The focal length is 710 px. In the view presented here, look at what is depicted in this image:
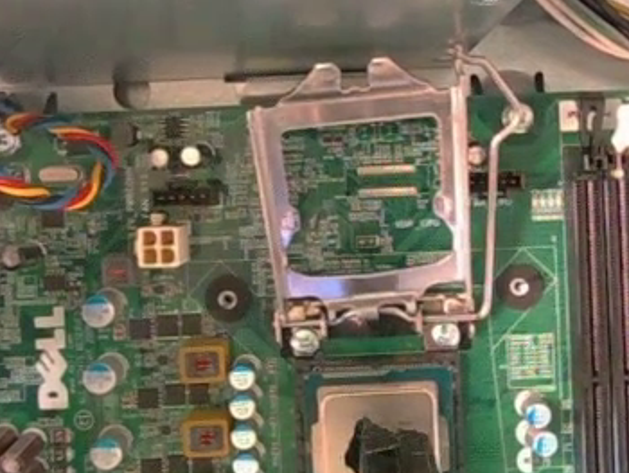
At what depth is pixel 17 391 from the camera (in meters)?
0.192

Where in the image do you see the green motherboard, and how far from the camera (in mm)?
(53, 333), 190 mm

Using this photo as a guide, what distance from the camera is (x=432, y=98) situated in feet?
0.499

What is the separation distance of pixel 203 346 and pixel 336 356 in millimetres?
34

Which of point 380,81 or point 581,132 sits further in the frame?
point 581,132

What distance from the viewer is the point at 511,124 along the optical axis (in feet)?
0.524

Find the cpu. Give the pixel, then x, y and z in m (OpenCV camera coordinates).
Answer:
(392, 401), at (0.020, 0.041, 0.181)

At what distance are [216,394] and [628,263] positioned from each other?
4.35 inches

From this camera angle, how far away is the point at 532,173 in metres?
0.181

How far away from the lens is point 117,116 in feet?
0.606

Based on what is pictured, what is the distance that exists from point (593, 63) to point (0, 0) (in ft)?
0.486

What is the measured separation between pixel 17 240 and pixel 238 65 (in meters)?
0.074

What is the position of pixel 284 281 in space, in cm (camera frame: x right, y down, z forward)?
(-0.7, 1.1, 17.7)

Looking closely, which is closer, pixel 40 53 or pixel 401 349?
pixel 40 53

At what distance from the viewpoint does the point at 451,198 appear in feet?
0.538

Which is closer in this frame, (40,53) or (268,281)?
(40,53)

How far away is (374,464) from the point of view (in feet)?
0.449

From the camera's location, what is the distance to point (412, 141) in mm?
182

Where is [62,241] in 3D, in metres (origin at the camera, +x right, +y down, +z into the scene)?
(-0.065, 0.001, 0.188)
